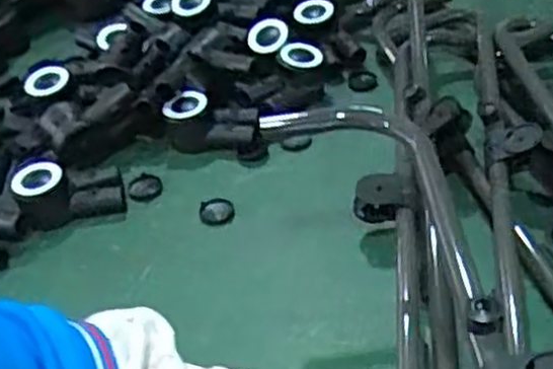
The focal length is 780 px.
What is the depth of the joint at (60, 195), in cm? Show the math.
Opposite edges: (14, 201), (121, 176)
Real size ≈ 11.2 cm
Apparent size = √((121 - 14)² + (201 - 176)²) = 110 px
Depth = focal length · real size / apparent size = 780 · 11.2 / 110 = 79.4 cm
